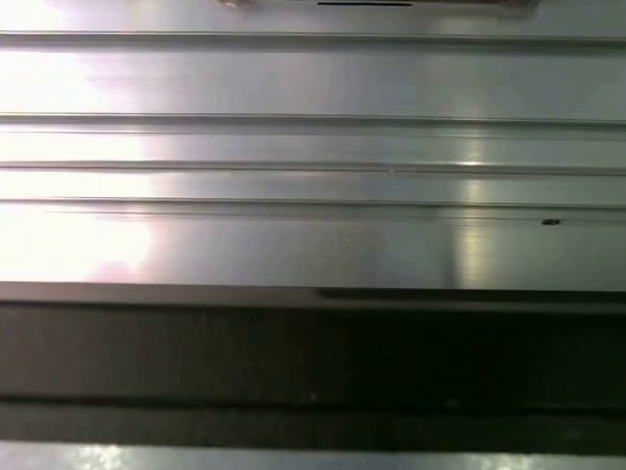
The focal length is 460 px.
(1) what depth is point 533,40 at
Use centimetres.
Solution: approximately 22.6 centimetres
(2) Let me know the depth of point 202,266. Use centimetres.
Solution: approximately 22.7 centimetres
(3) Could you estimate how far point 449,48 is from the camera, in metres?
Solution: approximately 0.225 metres
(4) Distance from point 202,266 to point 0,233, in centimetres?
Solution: approximately 10.0 centimetres
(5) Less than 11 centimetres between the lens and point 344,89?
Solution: nope
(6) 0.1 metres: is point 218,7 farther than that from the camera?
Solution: yep
